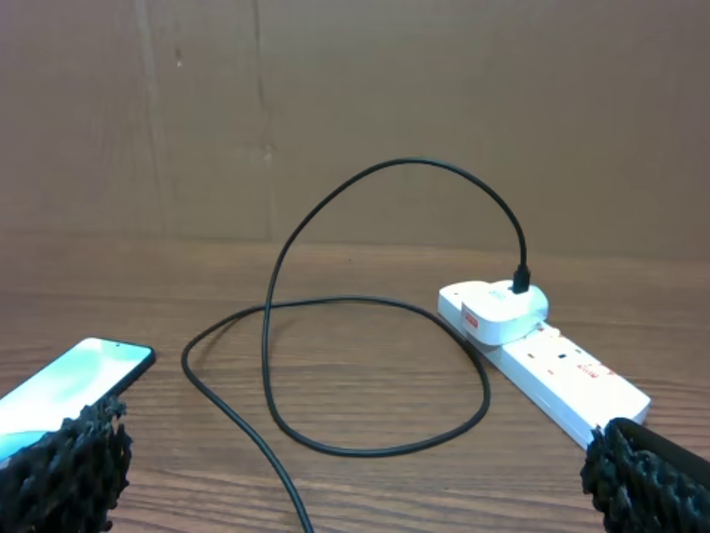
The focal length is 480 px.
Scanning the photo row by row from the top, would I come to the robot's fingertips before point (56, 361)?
no
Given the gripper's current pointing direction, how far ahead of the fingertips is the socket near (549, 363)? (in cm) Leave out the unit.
23.4
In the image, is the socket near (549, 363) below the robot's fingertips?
no
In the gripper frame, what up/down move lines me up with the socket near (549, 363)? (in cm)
15.2 down
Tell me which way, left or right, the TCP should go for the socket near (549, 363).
right
